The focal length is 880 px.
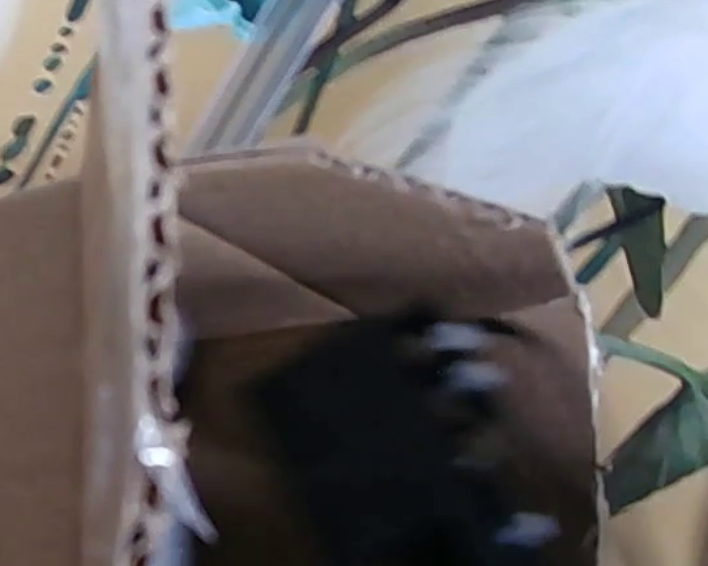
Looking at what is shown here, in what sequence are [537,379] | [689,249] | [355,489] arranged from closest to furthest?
[355,489] < [537,379] < [689,249]

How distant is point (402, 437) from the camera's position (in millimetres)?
152

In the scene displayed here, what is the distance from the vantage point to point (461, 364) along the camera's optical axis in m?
0.160

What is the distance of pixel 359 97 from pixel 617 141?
21.8 cm

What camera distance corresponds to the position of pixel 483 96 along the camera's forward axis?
25.38 inches

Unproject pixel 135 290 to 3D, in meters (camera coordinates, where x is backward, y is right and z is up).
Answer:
(-0.066, -0.017, -0.001)

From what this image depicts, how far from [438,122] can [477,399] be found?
0.531 m

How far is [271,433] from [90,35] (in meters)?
0.481

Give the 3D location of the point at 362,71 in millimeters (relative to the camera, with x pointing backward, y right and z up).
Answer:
(-697, 13, 171)

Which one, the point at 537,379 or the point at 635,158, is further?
the point at 635,158

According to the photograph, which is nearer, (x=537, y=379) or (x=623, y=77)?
(x=537, y=379)

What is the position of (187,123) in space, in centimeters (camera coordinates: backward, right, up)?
(-73.2, -13.8, 13.7)

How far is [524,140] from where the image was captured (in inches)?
24.95

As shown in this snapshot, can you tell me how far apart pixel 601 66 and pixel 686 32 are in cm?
7.3

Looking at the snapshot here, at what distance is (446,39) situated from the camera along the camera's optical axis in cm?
65.2

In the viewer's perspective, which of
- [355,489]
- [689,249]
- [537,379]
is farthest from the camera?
[689,249]

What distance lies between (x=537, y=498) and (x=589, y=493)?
0.048 feet

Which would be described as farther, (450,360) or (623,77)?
(623,77)

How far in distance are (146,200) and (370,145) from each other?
2.122 ft

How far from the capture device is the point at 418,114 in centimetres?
67.7

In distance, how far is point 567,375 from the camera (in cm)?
21.9

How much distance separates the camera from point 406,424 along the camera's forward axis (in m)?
0.153

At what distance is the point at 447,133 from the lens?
66.6cm
